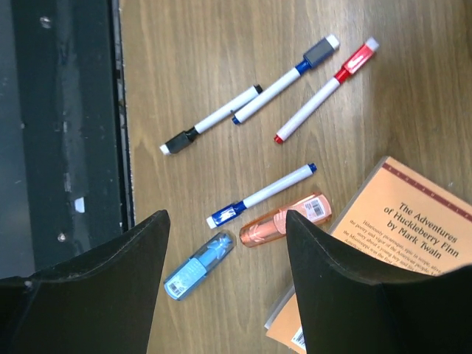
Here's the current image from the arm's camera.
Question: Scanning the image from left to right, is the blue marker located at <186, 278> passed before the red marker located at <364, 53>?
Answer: yes

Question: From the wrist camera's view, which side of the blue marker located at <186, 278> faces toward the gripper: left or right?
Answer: right

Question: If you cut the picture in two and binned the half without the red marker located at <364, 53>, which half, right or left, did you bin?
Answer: left

